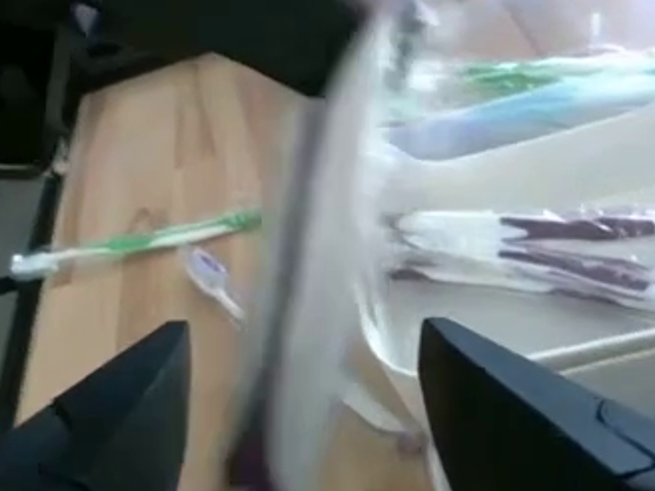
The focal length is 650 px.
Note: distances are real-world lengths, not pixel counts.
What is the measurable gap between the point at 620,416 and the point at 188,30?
6.8cm

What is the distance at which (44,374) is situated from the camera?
0.388 metres

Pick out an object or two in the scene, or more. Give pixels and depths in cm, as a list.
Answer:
- green toothbrush [138, 244]: 44.0 cm

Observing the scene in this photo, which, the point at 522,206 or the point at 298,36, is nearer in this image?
the point at 298,36

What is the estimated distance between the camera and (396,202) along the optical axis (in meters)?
0.341

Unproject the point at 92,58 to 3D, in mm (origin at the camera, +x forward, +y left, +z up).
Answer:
(590, 220, 175)

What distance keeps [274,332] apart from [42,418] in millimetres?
31

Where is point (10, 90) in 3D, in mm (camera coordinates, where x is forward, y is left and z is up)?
(145, 74, 36)

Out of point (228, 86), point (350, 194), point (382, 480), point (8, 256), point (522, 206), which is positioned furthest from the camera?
point (8, 256)

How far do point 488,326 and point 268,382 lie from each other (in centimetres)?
25.4

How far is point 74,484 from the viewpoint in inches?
2.21

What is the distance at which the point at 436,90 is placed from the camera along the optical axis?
1.290 ft

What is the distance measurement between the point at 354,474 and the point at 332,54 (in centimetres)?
26.4

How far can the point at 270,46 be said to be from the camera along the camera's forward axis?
0.076 m

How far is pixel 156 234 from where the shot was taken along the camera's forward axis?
441 millimetres

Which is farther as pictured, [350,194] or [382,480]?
[382,480]

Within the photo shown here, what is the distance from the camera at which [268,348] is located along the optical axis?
86 mm

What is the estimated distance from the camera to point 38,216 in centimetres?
49.3
